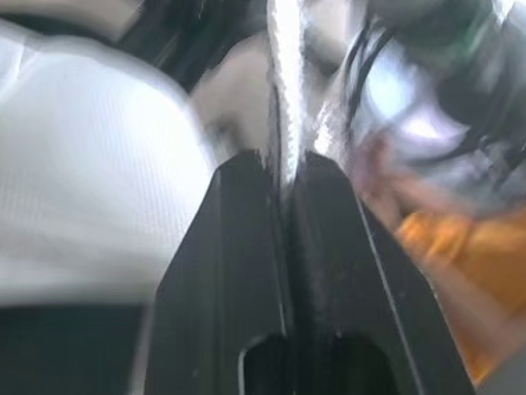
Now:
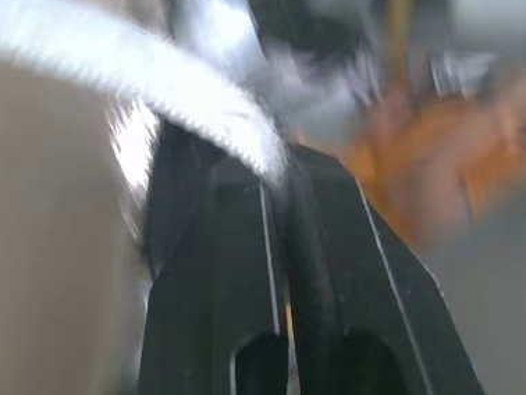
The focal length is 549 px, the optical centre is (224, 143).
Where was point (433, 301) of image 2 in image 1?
on the gripper
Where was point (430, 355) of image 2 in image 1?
on the gripper
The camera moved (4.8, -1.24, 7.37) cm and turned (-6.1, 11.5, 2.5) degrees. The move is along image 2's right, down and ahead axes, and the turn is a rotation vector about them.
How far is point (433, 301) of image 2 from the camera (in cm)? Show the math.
Match in image 1: it moves with the camera, so can't triangulate
Depth by eye: about 6.1 cm
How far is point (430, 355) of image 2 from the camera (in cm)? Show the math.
Match in image 1: it moves with the camera, so can't triangulate
Depth by eye: about 5.6 cm
